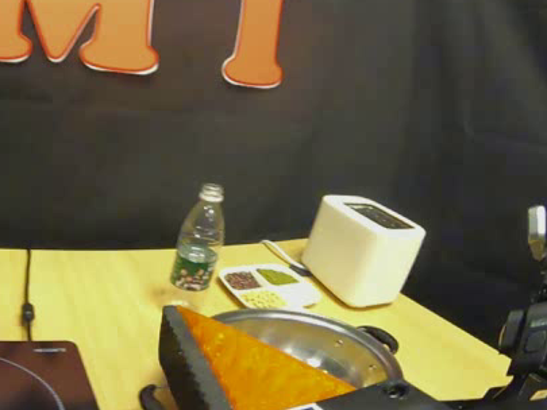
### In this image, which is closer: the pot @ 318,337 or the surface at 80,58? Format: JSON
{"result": "pot @ 318,337"}

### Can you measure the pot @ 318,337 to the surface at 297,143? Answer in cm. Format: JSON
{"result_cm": 61.1}

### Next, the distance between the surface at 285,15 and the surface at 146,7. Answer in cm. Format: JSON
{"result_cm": 33.1}

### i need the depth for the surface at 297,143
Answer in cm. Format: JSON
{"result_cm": 105.0}

